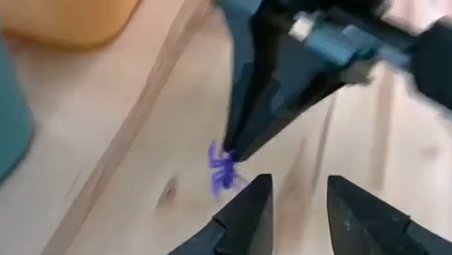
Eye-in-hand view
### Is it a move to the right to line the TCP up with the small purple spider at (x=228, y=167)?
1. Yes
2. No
2

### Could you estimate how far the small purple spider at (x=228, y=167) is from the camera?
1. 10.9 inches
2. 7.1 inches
2

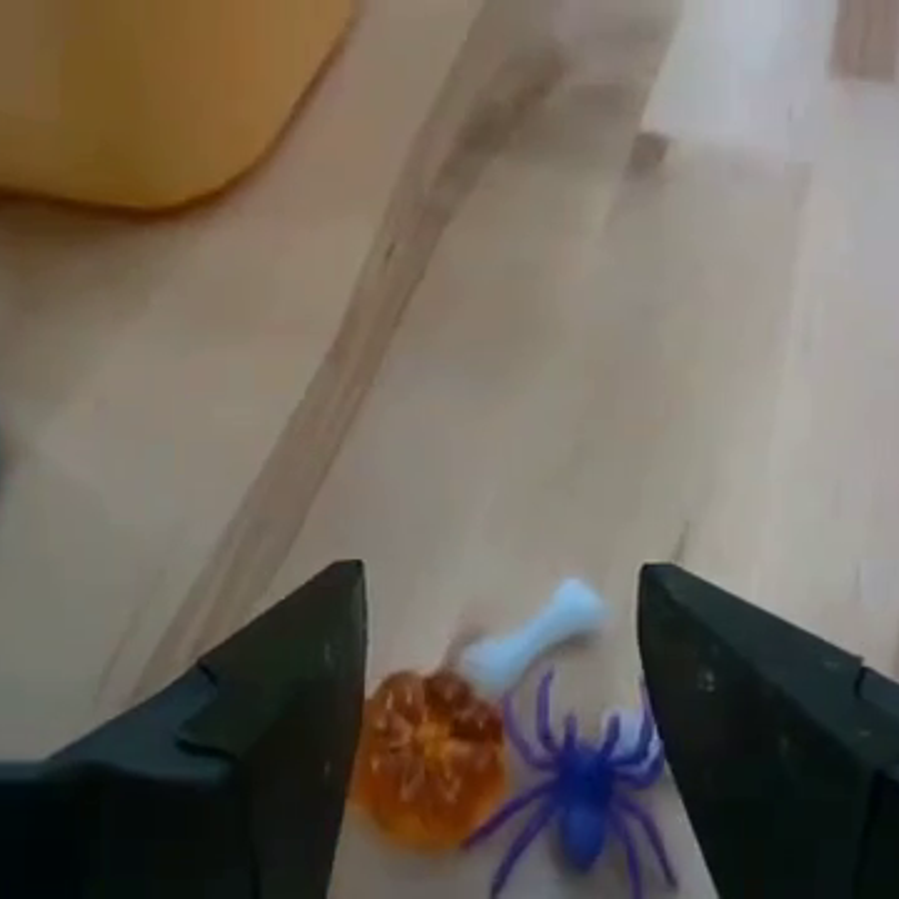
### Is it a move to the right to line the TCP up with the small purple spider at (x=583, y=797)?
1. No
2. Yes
2

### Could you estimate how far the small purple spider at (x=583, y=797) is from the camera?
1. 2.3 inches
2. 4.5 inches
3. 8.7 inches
2

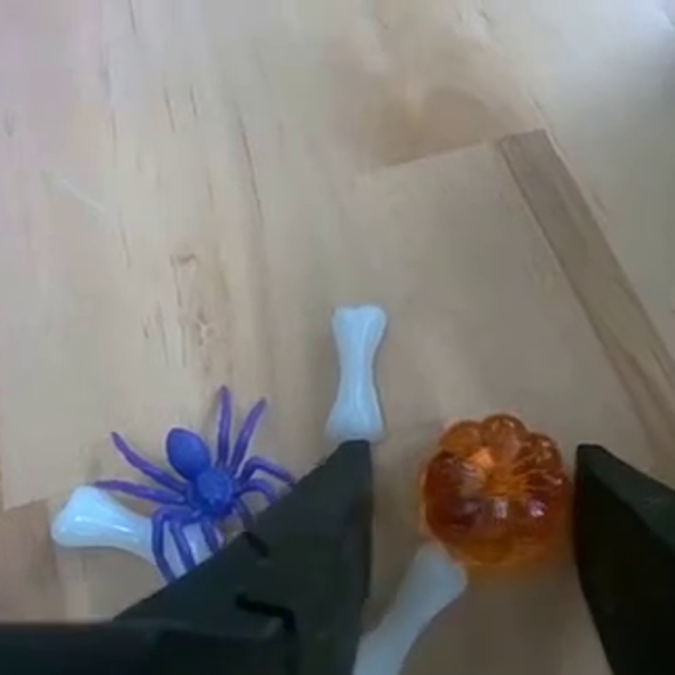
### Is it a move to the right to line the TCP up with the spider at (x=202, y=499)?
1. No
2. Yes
1

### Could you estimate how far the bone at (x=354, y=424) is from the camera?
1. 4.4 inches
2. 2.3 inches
1

